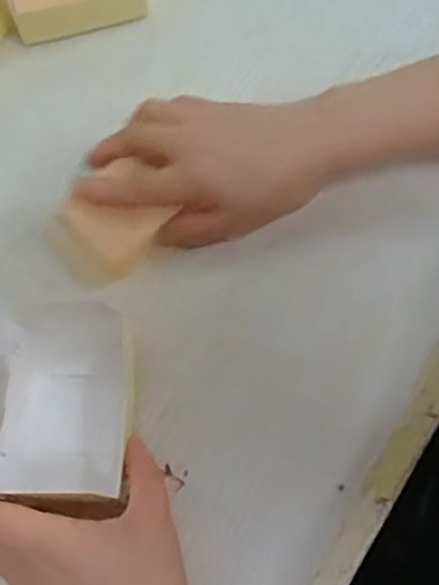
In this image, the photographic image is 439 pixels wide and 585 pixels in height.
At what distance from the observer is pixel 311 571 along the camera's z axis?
34.4cm

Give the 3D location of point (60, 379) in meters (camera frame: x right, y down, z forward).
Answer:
(-0.095, 0.051, 0.363)

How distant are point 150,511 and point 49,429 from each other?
8.4 centimetres

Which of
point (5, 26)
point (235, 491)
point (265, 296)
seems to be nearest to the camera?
point (235, 491)

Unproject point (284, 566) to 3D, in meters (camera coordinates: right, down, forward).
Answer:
(0.034, 0.147, 0.344)

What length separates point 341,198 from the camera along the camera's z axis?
407 mm

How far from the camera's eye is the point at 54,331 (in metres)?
0.37

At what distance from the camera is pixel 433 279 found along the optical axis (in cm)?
39.8

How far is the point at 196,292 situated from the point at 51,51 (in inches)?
8.51

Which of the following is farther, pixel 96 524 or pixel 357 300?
pixel 357 300

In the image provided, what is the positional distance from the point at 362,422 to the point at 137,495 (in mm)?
136

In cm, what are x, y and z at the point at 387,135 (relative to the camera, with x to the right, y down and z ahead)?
(9.3, -8.8, 34.6)

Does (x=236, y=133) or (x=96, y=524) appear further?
(x=236, y=133)

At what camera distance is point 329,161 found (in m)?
0.35

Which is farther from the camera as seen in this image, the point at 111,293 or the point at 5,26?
the point at 5,26

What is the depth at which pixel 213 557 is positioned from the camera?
34.3cm

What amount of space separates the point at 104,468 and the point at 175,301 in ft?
0.35

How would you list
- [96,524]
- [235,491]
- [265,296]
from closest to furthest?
[96,524], [235,491], [265,296]

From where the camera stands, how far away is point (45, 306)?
1.225 feet

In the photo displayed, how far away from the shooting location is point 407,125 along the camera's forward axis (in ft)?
1.14

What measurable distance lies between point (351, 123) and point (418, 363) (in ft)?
0.48

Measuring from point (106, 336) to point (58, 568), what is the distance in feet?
0.45

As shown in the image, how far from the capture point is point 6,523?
0.28 m
